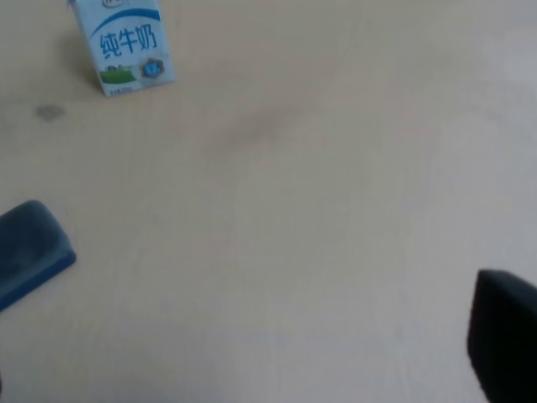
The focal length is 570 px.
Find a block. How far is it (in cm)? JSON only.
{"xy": [23, 255], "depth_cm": 40.0}
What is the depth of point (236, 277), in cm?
40.8
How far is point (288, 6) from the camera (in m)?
0.59
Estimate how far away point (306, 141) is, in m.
0.48
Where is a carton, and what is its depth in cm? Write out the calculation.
Location: (120, 29)
Edges: (83, 33), (160, 14)
Size in pixels = √((160 - 83)² + (33 - 14)²) = 79 px
Real size ≈ 6.3 cm
Distance = focal length · real size / size in pixels = 570 · 6.3 / 79 = 45.5 cm
